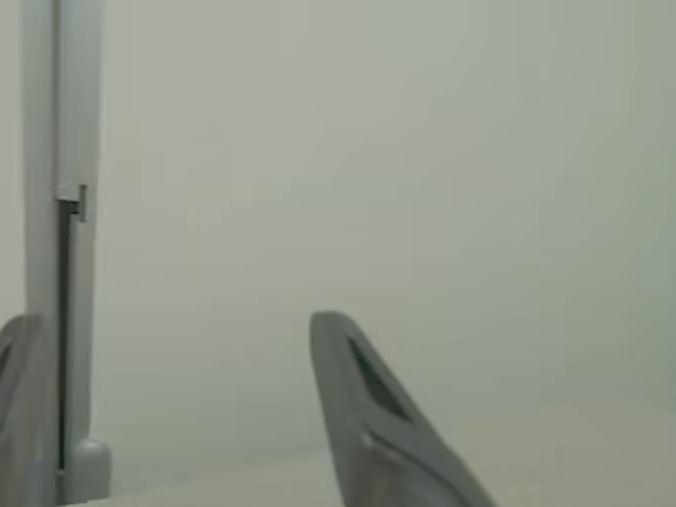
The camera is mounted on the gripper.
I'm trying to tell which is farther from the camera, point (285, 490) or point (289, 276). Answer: Point (289, 276).
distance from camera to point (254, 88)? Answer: 62.6 cm.
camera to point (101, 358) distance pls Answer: 61.4 cm.
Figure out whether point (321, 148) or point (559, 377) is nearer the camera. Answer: Point (321, 148).
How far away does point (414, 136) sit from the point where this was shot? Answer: 73.7 cm.
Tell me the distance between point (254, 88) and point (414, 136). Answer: 19.4 cm.
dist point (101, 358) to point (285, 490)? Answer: 30.7 cm.
